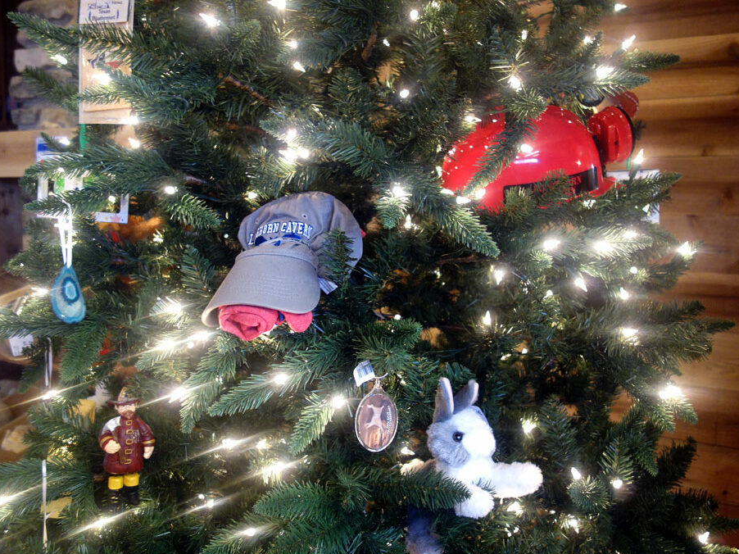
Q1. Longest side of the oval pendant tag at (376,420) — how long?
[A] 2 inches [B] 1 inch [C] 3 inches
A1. [C] 3 inches

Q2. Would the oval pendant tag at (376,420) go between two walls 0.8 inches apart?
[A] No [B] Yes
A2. [A] No

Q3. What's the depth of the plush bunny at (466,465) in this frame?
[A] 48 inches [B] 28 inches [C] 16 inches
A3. [B] 28 inches

